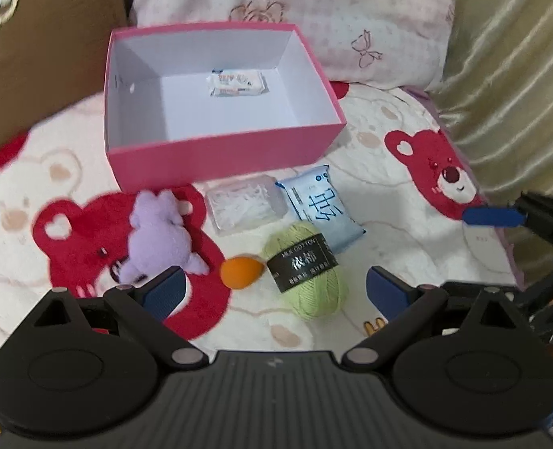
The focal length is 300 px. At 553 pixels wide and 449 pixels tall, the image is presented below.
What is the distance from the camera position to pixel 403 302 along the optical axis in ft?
0.35

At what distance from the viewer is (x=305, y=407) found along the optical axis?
5.0 centimetres

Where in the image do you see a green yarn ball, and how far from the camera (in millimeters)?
(306, 269), 327 millimeters

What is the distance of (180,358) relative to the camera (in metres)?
0.06

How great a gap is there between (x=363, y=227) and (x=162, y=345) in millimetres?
399

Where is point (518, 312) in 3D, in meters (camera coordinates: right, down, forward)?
(0.077, 0.030, 0.069)

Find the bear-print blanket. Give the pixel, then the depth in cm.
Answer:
(409, 176), 49.3 cm

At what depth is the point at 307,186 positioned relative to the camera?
41.6 cm

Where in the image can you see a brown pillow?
(22,33)

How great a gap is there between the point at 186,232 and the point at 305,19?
39.1 centimetres

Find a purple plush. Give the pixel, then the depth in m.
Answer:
[159, 233], 0.326 m

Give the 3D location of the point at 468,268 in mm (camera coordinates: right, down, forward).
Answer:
(346, 86, 455)

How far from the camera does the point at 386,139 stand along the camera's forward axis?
510 mm

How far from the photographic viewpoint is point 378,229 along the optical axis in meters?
0.44

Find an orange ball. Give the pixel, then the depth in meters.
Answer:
(240, 272), 0.348 meters

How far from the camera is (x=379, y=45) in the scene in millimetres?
465

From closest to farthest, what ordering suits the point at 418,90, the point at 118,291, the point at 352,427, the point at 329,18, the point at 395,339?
the point at 352,427
the point at 395,339
the point at 118,291
the point at 329,18
the point at 418,90

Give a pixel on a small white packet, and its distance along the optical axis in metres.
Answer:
(238, 83), 0.435 metres

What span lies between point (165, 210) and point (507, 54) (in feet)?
3.23

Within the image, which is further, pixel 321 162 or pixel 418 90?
pixel 418 90

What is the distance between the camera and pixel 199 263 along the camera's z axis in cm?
34.8

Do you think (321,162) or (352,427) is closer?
(352,427)
